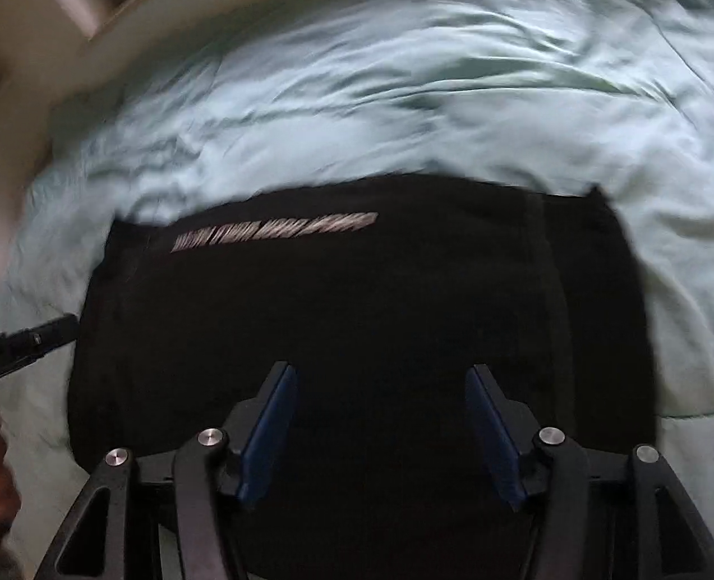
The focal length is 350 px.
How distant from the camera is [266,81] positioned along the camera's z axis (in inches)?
17.64

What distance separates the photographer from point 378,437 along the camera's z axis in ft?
0.617

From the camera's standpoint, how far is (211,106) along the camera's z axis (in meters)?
0.464

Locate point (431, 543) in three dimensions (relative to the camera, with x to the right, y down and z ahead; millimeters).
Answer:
(39, 144, 153)

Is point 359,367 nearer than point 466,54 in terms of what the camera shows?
Yes

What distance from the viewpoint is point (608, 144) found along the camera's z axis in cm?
24.1

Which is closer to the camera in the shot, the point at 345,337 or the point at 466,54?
the point at 345,337

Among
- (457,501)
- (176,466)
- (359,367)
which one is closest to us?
(176,466)

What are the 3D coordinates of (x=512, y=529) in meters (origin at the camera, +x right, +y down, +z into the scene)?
(0.084, 0.136, 0.144)

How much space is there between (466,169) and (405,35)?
27.8 cm

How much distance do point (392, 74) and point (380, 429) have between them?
405 millimetres

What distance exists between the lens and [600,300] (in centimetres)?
19.5

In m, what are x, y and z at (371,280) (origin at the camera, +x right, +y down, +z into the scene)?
(0.010, -0.006, 0.231)

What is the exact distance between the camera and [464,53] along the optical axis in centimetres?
34.5

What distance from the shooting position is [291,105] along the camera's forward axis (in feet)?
1.328

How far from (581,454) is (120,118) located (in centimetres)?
88.4

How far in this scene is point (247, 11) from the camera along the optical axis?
530mm

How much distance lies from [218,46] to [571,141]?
2.163ft

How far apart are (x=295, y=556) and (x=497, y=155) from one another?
0.360 meters

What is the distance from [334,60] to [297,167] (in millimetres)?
207

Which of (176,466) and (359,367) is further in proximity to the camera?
(359,367)

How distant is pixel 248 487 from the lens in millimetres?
67

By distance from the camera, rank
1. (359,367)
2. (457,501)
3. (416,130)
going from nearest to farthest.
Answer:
(457,501) → (359,367) → (416,130)
